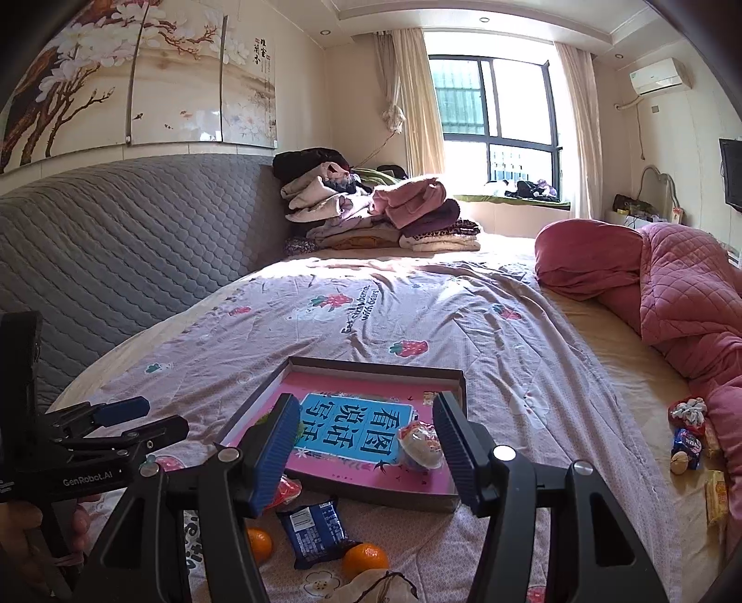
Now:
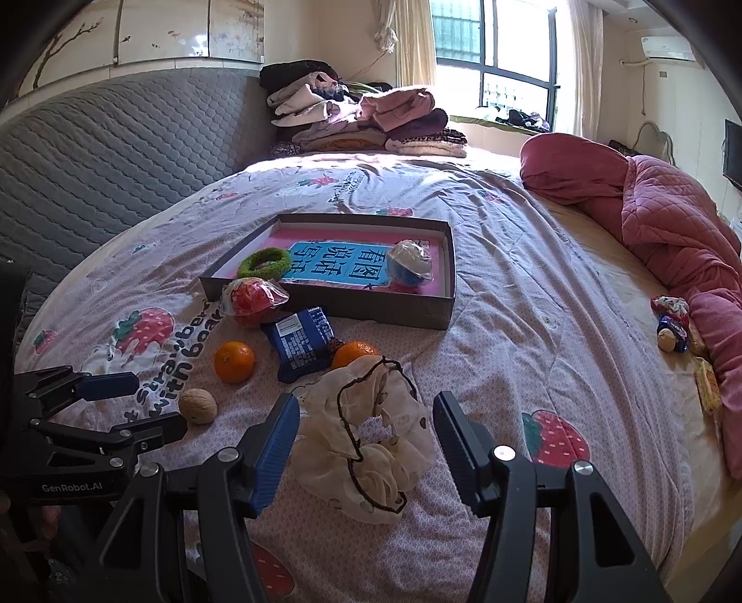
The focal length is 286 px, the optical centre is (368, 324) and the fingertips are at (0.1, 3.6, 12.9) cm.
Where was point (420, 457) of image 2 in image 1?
out of view
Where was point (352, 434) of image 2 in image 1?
out of view
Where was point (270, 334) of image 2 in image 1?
[285, 523]
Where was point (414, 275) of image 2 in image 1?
[424, 467]
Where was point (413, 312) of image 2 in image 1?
[421, 503]
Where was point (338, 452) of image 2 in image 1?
out of view
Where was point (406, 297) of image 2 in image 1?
[414, 494]
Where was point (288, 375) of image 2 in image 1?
[303, 565]
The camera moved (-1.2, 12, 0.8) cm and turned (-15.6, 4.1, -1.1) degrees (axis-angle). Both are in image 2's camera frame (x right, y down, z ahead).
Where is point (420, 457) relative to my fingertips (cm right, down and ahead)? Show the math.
Same point in image 1: out of view, so can't triangulate
Depth ≈ 15.5 cm
Right of the camera ≈ 3.1 cm
Down from the camera ≈ 7.9 cm
Offset = (right, down, depth) − fingertips = (3.1, 7.9, 15.5) − (0.1, 3.6, 12.9) = (3.0, 4.3, 2.6) cm
Would closing now pinch that exact spot? no
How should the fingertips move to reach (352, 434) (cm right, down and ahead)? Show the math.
Same point in image 1: out of view, so can't triangulate
Depth ≈ 15.2 cm
Right of the camera ≈ -0.9 cm
Down from the camera ≈ 6.2 cm
Offset = (right, down, depth) − fingertips = (-0.9, 6.2, 15.2) − (0.1, 3.6, 12.9) = (-1.0, 2.6, 2.3) cm
Would closing now pinch that exact spot? no
